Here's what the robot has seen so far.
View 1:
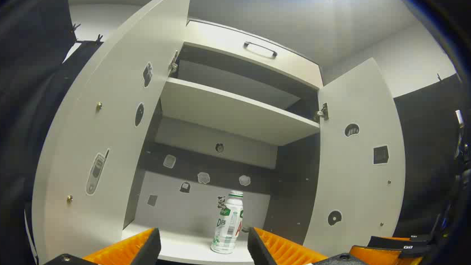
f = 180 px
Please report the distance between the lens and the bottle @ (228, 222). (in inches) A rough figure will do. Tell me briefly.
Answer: 16 in from the camera.
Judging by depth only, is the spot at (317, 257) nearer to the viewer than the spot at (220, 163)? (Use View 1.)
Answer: Yes.
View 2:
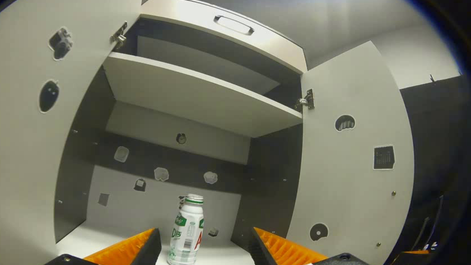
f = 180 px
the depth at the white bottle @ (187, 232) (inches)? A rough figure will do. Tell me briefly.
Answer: Around 12 in.
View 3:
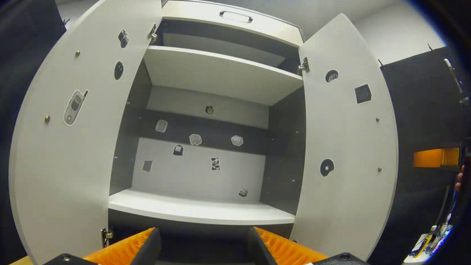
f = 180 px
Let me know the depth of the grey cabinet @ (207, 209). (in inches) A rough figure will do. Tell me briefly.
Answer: Somewhere near 17 in.
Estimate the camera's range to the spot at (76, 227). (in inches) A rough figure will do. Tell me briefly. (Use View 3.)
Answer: Its depth is about 6 in.
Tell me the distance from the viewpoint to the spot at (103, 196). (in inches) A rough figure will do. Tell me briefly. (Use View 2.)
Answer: Maybe 15 in.
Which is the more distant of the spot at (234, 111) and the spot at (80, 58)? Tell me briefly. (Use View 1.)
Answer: The spot at (80, 58) sits farther back.
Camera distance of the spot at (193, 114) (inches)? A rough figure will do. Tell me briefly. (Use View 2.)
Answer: Around 21 in.
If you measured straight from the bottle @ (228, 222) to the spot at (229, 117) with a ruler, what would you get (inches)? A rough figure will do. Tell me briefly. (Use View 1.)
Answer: The distance is about 14 in.
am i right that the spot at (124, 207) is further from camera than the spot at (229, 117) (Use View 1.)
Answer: No.
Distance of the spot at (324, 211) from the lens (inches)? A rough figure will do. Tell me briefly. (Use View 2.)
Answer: The camera is 11 in from the spot at (324, 211).
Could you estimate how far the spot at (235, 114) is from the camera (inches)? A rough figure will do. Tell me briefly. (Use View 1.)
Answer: Around 22 in.
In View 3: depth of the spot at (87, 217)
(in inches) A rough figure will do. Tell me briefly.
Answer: Around 7 in.
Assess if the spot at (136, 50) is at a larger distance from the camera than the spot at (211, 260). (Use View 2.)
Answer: Yes.
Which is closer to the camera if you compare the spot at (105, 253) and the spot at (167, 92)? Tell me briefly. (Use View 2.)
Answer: The nearer one is the spot at (105, 253).
